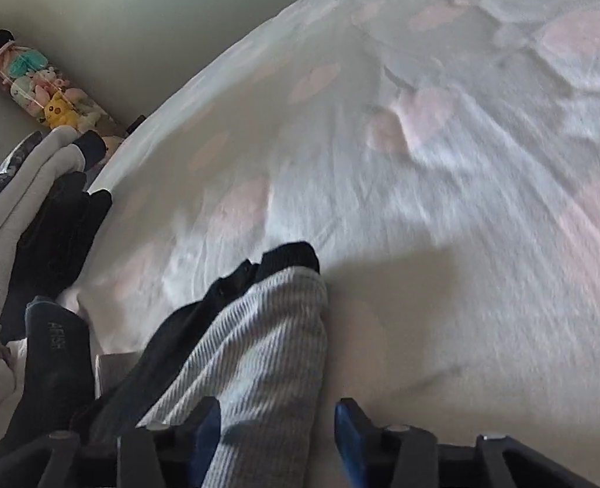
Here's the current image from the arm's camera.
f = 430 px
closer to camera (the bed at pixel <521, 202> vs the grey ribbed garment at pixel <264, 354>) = grey ribbed garment
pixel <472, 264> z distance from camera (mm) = 177
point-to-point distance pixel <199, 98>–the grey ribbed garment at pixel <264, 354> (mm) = 724
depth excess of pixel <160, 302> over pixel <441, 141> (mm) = 94
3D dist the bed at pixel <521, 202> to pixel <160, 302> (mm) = 275
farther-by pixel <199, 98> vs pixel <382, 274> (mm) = 574
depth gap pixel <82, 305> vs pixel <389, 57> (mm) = 78
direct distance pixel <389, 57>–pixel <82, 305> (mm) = 412
